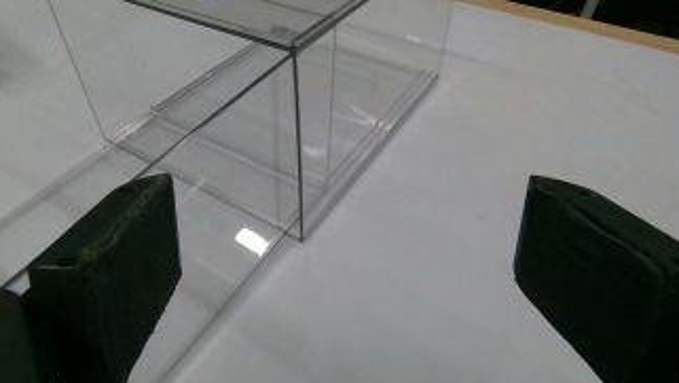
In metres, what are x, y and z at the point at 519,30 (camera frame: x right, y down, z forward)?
(0.161, -0.144, 0.420)

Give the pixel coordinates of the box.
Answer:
(212,92)

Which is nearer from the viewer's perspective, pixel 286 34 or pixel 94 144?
pixel 286 34

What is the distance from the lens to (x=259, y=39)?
16.7 cm

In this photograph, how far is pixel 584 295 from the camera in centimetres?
8.3

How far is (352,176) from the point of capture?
26.9cm

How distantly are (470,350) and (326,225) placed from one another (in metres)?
0.094

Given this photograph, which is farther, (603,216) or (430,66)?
(430,66)

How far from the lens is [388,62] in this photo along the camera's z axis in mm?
248

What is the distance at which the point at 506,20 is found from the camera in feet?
1.430

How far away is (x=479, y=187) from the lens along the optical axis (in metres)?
0.277

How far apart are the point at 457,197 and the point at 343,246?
7.6 cm

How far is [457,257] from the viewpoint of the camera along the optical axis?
0.787ft

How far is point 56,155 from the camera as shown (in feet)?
0.917

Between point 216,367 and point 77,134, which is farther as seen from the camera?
point 77,134

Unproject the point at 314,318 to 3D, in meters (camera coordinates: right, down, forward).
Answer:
(-0.012, 0.058, 0.211)

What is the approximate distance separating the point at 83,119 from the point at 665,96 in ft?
1.381

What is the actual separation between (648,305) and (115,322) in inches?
3.17
